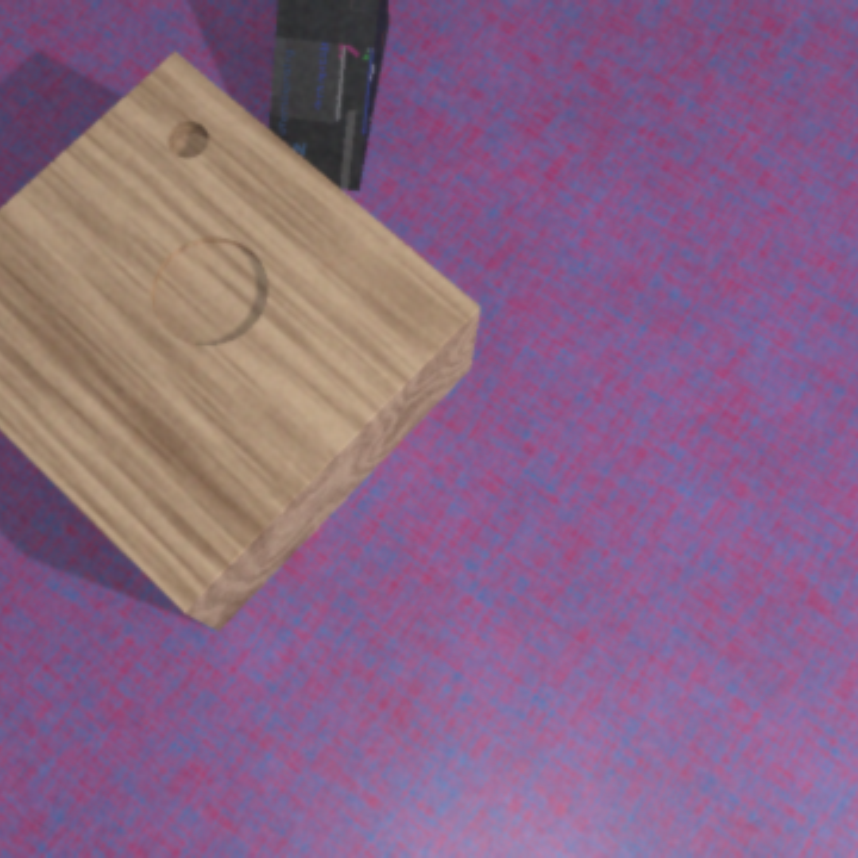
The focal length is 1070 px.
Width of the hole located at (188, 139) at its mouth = 0.016 m
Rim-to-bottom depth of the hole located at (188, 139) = 0.009 m
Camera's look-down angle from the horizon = 74 deg
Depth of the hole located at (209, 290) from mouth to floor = 0.005 m
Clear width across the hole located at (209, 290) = 0.044 m
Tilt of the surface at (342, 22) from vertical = 54 deg
